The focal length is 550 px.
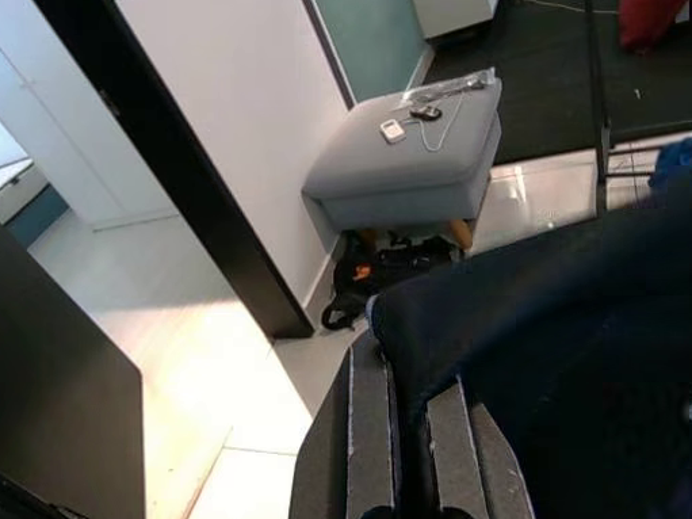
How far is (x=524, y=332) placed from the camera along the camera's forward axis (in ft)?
0.296

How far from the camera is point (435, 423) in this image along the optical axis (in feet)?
0.237

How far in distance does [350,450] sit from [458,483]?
0.045 ft

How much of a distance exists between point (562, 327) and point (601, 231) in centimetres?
1.8

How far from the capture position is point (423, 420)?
0.247 feet

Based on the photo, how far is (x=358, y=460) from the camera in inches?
2.69

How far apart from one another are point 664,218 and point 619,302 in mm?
16

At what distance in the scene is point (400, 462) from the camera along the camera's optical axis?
0.236 feet

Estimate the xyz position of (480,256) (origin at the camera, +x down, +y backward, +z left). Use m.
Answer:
(-0.001, -0.098, -0.024)

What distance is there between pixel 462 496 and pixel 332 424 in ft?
0.064

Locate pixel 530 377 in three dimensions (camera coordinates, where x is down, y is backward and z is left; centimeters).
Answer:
(2.1, -9.6, -3.2)

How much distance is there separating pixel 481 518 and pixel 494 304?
3.5cm

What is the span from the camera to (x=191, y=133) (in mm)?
1242

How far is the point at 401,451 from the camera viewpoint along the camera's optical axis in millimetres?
75

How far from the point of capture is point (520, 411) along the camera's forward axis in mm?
97

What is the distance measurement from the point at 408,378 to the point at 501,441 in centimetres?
1.5

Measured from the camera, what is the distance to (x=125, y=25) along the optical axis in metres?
1.102

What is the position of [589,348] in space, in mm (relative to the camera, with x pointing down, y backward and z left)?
(16, -101, -45)
